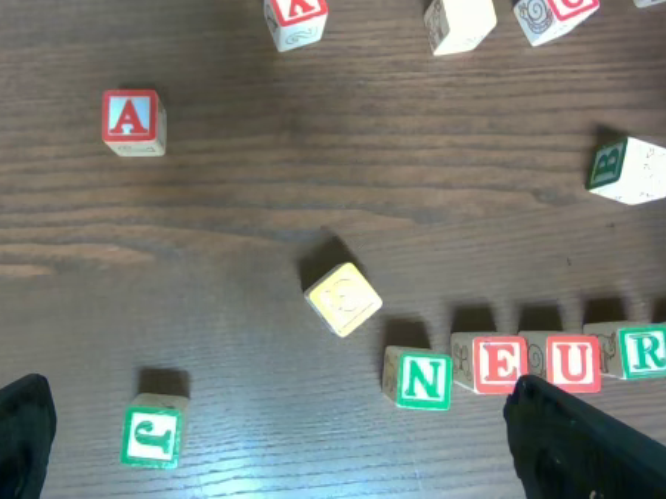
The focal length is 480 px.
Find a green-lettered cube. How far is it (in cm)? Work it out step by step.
Location: (152, 433)
Edge pixels: (125, 428), (184, 433)
Apparent size = √((184 − 125)² + (433 − 428)²) = 59 px
True size ≈ 3.0 cm
Distance from the camera = focal length × true size ÷ apparent size = 480 × 3.0 ÷ 59 = 24.4 cm
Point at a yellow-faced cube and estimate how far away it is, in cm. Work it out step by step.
Location: (343, 298)
Edge pixels: (325, 276), (363, 322)
Apparent size = √((363 − 325)² + (322 − 276)²) = 60 px
True size ≈ 3.2 cm
Distance from the camera = focal length × true size ÷ apparent size = 480 × 3.2 ÷ 60 = 25.6 cm
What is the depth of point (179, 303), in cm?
28.6
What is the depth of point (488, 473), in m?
0.284
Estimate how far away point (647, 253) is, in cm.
30.3
